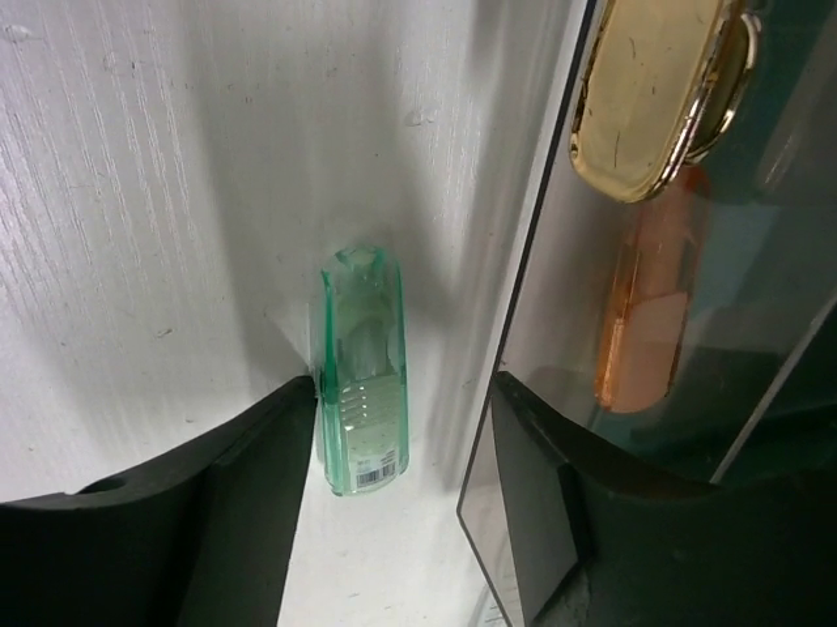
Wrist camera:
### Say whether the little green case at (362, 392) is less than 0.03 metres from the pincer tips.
yes

